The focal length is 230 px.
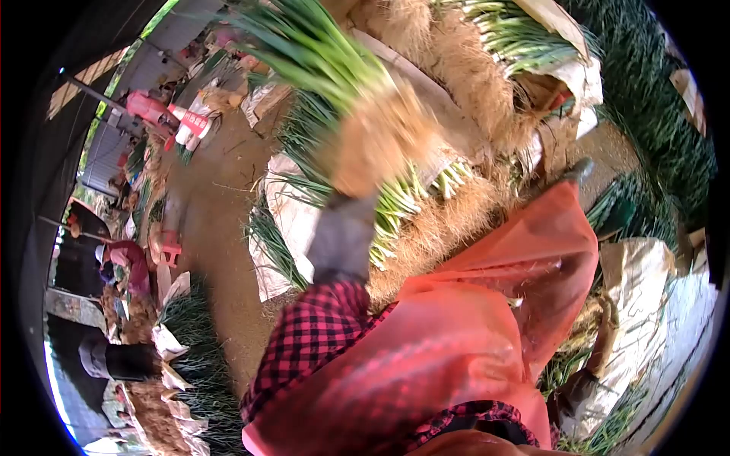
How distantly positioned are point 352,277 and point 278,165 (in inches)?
28.21

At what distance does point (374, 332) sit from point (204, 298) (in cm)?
174.7

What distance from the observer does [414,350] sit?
21.3 cm

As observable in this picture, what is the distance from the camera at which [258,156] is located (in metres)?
1.498

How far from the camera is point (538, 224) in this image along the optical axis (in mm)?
442

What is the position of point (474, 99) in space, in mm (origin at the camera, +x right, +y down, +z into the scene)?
(252, -312, 445)

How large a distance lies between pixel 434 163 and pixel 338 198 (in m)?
0.297

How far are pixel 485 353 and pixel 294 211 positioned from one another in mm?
778

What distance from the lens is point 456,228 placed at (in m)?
0.539

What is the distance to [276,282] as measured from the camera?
3.700 ft

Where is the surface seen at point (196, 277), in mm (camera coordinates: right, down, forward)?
(-1368, 370, 1467)

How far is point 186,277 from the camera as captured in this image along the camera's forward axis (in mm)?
1447

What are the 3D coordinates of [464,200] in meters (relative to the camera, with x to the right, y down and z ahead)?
(0.218, -0.071, 0.495)

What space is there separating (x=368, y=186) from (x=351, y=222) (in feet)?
0.183

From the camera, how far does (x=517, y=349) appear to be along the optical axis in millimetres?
285

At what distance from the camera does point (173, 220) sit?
2.088 meters

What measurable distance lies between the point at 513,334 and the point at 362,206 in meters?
0.317

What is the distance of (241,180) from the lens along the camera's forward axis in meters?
1.535

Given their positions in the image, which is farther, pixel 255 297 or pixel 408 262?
pixel 255 297
